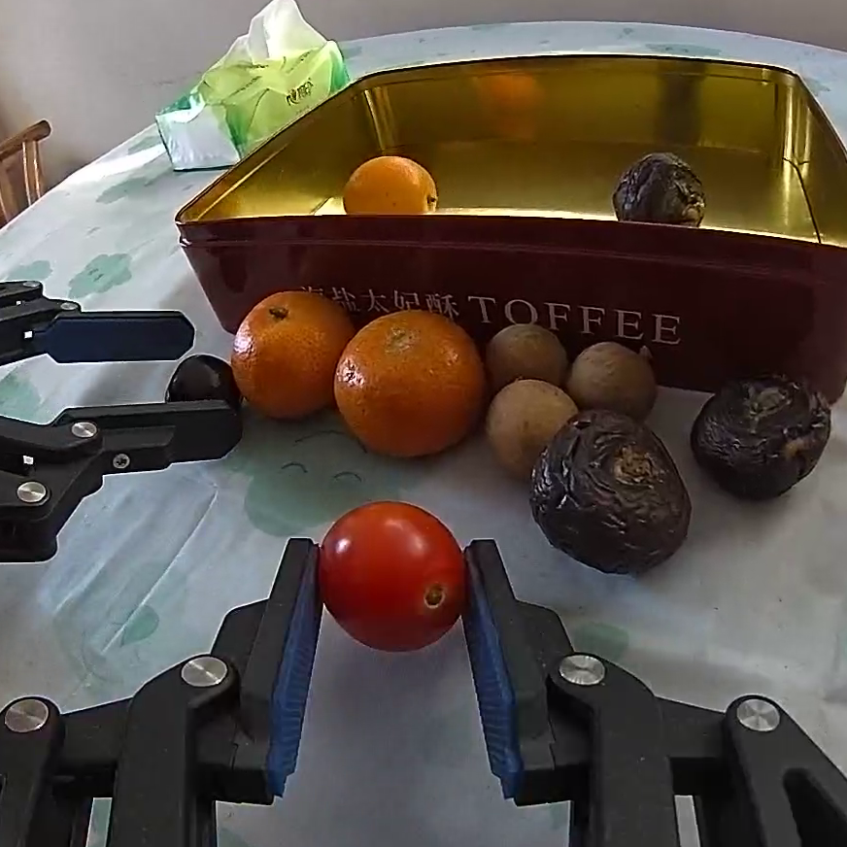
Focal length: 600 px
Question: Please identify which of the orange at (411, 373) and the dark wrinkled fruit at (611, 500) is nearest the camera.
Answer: the dark wrinkled fruit

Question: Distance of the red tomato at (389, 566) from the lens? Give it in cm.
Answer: 10.3 cm or so.

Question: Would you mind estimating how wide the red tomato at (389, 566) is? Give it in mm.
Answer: Just about 27 mm.

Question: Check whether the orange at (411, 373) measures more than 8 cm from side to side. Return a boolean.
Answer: False

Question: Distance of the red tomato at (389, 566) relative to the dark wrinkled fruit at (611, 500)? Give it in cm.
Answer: 4.6 cm or so.

